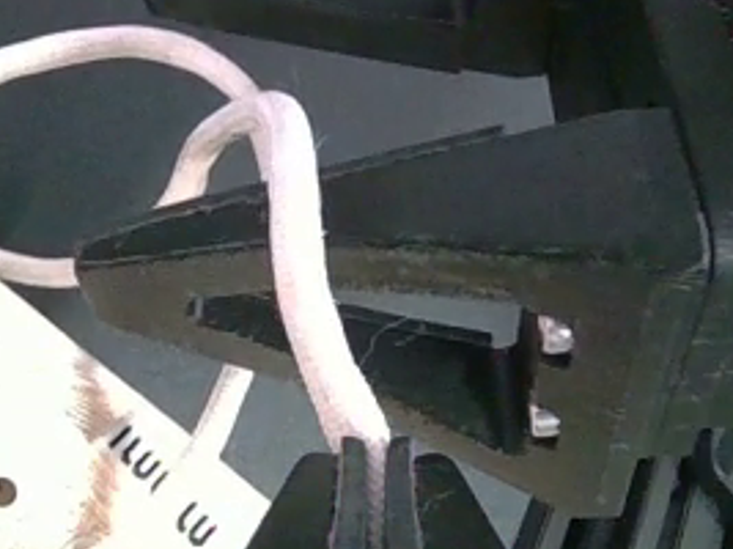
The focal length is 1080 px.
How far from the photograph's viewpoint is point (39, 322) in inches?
6.56

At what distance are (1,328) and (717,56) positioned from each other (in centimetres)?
10.8

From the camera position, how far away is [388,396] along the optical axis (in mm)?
153

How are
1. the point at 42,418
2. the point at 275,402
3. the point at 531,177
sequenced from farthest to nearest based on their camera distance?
the point at 275,402 → the point at 42,418 → the point at 531,177

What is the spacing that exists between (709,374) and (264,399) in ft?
0.461

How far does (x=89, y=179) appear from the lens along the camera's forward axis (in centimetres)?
23.1

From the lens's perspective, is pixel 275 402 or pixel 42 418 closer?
pixel 42 418

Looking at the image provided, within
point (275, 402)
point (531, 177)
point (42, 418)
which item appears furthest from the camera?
point (275, 402)

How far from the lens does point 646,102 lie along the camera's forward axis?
13.0cm

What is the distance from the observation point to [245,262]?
0.437ft

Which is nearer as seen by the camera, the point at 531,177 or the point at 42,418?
the point at 531,177

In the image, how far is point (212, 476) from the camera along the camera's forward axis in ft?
0.571

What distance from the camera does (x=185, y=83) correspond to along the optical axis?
0.832 feet

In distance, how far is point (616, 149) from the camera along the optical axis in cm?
11.6

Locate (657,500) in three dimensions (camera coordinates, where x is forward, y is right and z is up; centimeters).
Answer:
(34.2, 8.9, -6.8)

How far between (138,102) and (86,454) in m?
0.104

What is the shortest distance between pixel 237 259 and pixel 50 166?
107 mm

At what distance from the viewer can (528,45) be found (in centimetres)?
19.7

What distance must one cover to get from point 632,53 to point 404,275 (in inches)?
1.64

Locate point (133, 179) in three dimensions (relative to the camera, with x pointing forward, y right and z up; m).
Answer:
(0.238, -0.052, 0.021)

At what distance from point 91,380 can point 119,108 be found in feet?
0.295

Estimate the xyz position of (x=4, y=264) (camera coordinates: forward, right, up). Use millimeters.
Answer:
(203, -68, 2)
